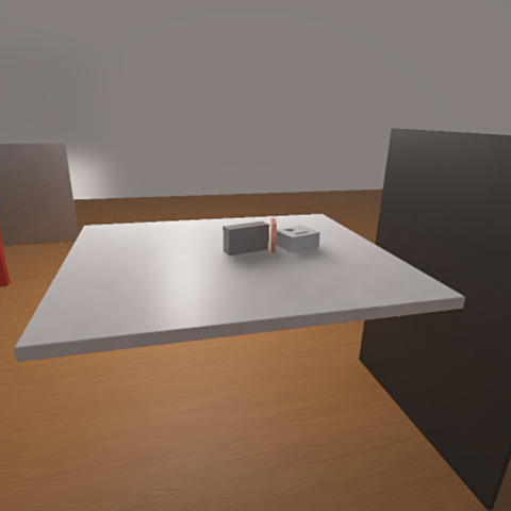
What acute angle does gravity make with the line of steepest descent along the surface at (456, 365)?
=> 0 deg
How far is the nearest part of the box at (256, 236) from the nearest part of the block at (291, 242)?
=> 38 mm
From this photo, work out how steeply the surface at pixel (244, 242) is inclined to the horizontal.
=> 90 deg
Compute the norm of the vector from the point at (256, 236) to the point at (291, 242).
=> 102 mm
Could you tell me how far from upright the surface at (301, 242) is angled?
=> 1 deg
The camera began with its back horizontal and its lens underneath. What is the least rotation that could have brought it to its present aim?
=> 70 deg
